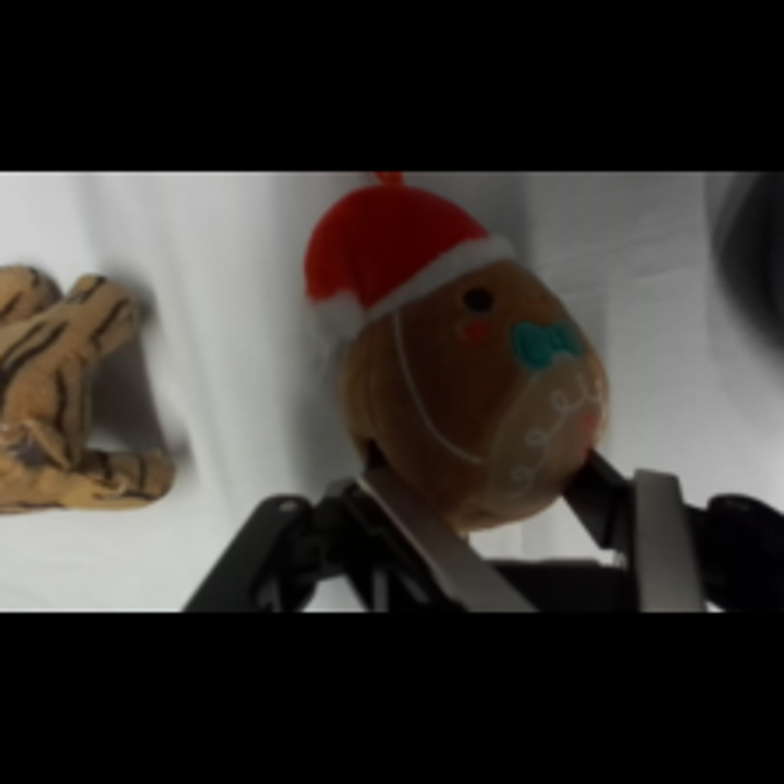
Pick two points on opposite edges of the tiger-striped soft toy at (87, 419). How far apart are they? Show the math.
Physical size ≈ 8.6 cm
Edges: (87, 278), (87, 505)
Size in pixels = 505 − 278 = 227 px
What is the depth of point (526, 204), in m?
0.184
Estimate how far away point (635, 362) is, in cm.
19.9
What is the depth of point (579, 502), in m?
0.126
